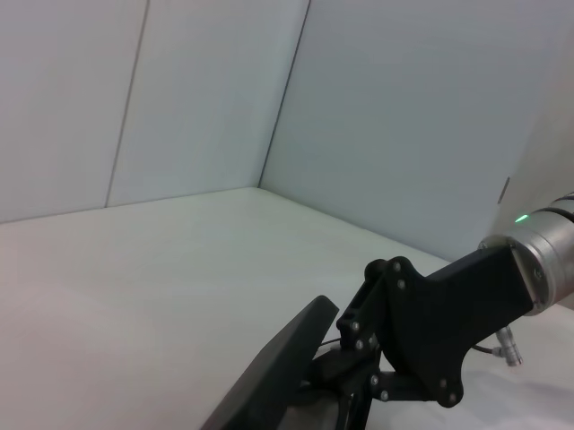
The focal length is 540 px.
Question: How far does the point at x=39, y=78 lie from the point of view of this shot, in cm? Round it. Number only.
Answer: 49

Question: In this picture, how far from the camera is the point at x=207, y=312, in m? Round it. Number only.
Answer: 0.47

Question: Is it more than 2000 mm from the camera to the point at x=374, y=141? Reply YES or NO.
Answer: NO

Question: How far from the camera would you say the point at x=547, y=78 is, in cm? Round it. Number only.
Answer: 80

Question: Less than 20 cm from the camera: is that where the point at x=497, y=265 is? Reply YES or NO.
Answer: NO

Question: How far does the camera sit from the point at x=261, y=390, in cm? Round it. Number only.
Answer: 24

